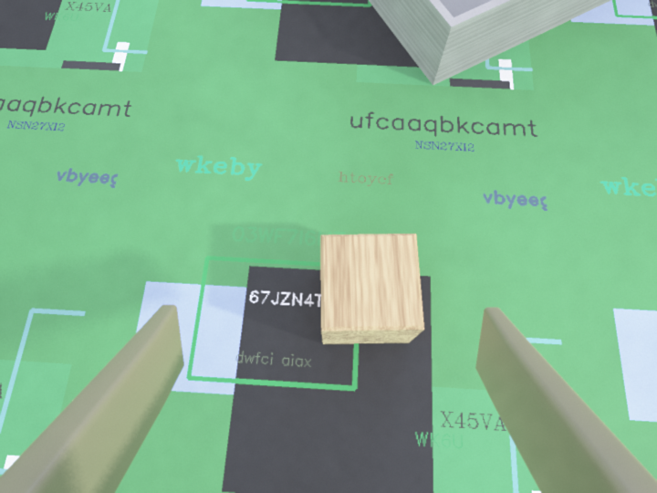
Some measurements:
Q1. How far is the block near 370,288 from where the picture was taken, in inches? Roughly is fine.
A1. 8 inches

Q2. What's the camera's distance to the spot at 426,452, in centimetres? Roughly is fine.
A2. 21 centimetres

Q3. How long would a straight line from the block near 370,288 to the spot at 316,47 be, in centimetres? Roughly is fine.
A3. 17 centimetres

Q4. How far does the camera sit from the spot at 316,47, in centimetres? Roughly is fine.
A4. 29 centimetres

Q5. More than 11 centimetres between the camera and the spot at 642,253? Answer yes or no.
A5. yes

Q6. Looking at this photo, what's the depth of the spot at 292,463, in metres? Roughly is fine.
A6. 0.21 metres

